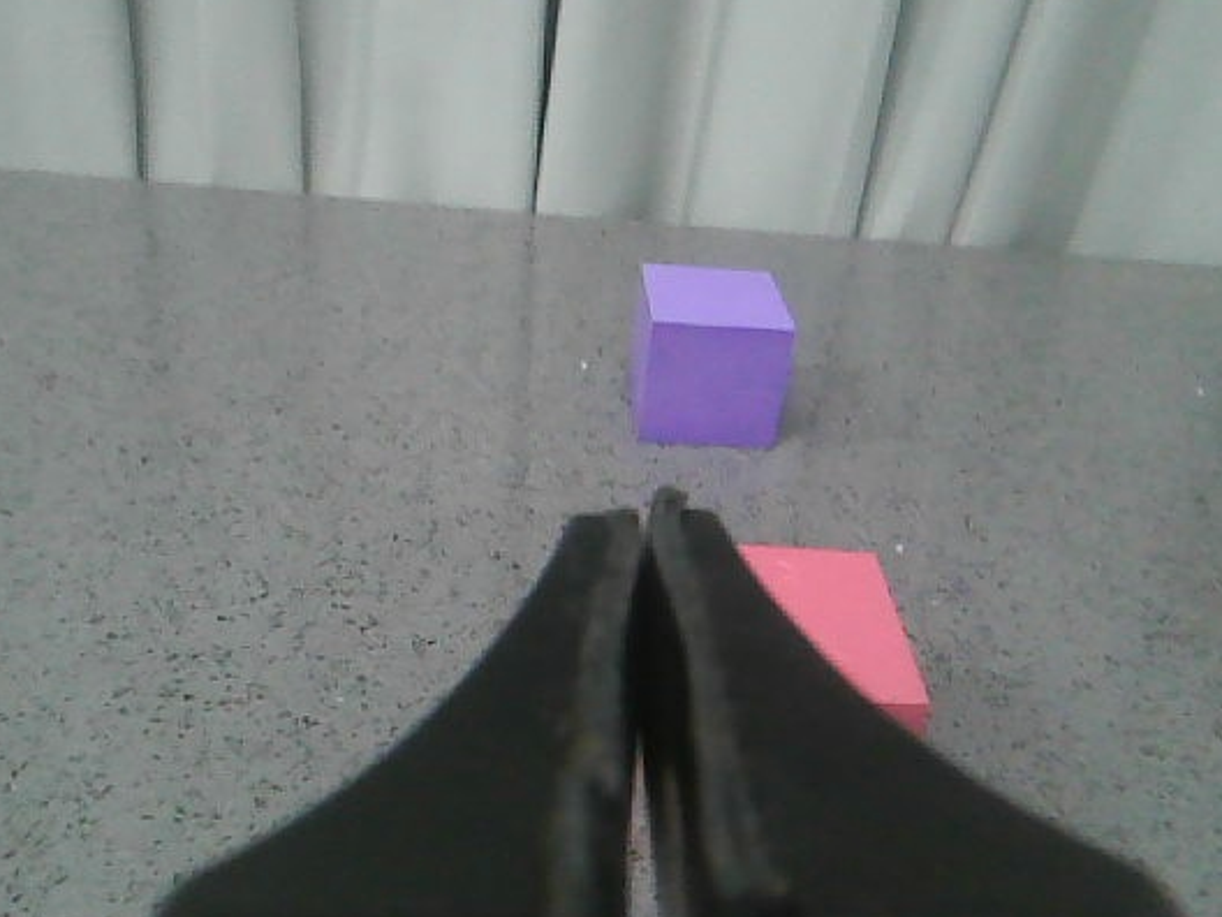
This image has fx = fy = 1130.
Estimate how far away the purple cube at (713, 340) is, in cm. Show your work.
Actual size ≈ 8.0 cm
Endpoints: (705, 444), (719, 270)
Size in the image = √((719 − 705)² + (444 − 270)²) = 175 px
Distance = focal length × actual size ÷ size in the image = 1130 × 8.0 ÷ 175 = 51.7 cm
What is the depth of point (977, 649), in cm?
40.4
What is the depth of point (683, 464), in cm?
48.8
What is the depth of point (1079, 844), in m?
0.064
